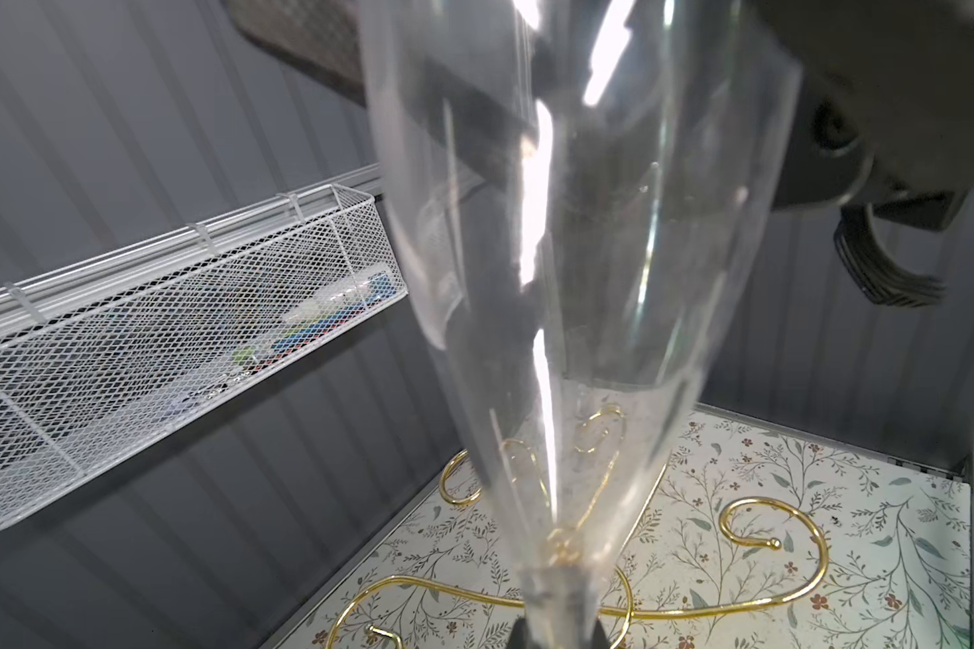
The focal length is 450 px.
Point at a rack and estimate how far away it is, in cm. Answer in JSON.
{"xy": [69, 366], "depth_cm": 33.2}
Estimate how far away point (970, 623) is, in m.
0.48
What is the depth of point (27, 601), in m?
0.42
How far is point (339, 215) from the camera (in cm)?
47.2
